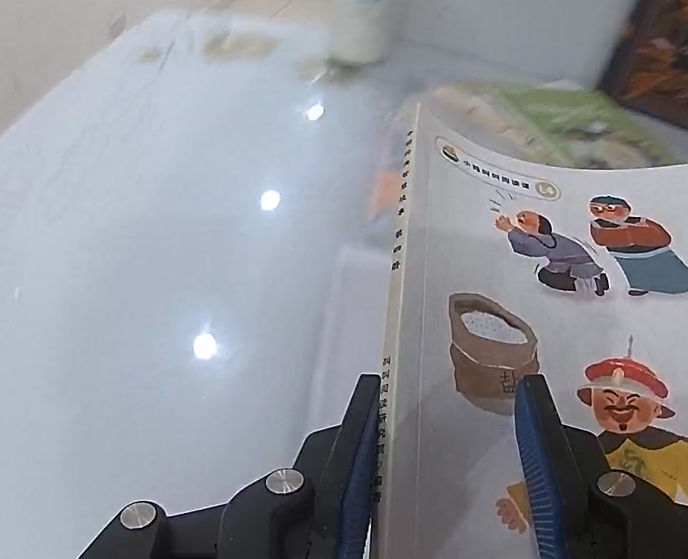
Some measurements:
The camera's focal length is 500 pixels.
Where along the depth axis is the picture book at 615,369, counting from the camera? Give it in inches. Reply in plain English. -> 5.2 inches.
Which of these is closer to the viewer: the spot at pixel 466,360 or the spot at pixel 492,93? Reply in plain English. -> The nearer one is the spot at pixel 466,360.
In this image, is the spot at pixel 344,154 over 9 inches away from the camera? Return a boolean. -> true
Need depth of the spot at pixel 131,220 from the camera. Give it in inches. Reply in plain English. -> I'd say 12.5 inches.
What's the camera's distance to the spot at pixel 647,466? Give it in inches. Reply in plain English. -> 4.5 inches, roughly.
